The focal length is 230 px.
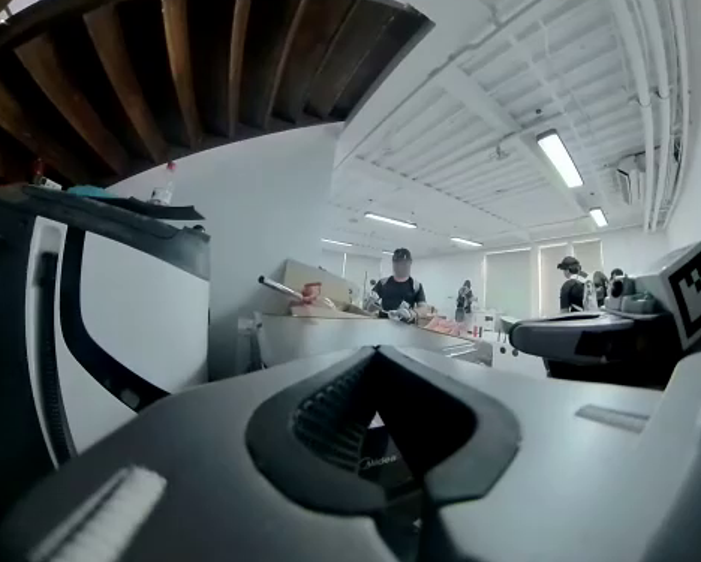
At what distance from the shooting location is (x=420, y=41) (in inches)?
33.38

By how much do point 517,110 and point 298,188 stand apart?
2.244 metres

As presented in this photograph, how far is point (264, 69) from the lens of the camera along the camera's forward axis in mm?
943

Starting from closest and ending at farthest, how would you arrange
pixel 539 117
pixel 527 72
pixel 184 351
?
pixel 184 351
pixel 527 72
pixel 539 117

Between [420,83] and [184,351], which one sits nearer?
[184,351]

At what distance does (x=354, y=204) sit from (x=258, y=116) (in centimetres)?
316.5

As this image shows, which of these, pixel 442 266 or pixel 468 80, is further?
pixel 442 266

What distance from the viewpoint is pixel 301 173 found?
182.6 cm

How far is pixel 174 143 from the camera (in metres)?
1.250

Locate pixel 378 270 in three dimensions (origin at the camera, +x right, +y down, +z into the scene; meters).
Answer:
(0.671, -0.248, 5.510)

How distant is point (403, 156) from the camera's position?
8.668 feet

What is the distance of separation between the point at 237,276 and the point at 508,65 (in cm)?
272.5

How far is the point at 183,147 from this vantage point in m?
1.307

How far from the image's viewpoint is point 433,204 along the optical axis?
393.1 cm

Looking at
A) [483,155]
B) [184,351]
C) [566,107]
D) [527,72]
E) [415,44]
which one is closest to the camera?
[184,351]

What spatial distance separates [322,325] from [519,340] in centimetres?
65.6

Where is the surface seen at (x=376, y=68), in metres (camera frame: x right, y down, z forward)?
(0.159, -1.597, 1.249)

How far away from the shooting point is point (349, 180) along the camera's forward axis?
338.9cm

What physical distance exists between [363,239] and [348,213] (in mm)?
783

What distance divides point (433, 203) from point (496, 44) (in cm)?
302.7

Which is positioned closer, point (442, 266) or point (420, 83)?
point (420, 83)

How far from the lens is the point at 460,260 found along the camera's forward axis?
5.432 meters

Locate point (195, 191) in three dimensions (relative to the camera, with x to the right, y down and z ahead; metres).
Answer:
(-1.156, -0.611, 1.431)
